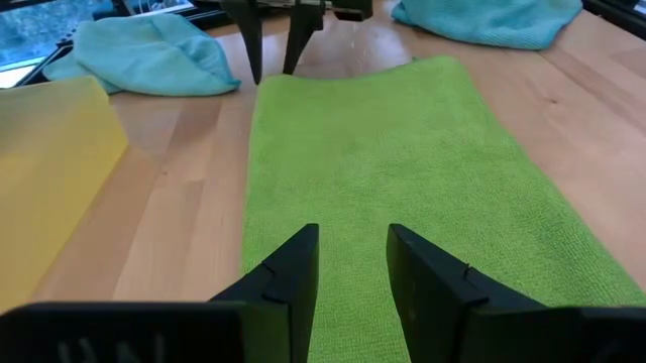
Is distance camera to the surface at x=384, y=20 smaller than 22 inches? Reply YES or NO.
YES

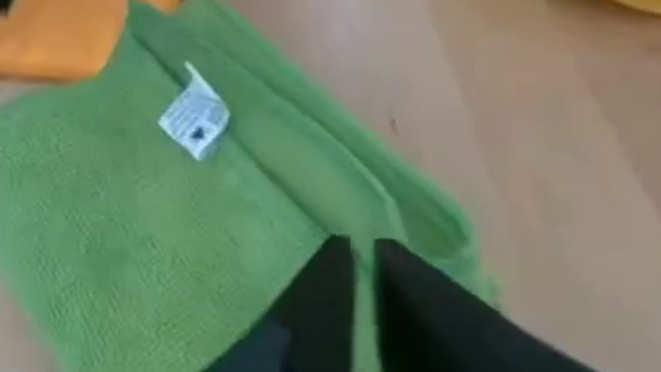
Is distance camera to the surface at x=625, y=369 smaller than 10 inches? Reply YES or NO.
YES

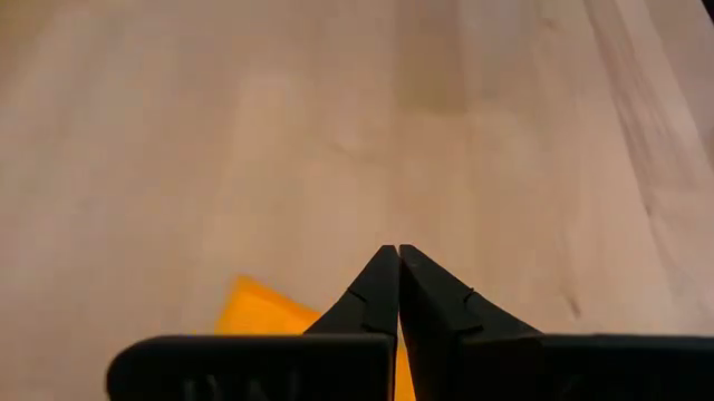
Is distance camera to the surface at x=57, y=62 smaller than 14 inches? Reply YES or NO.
YES

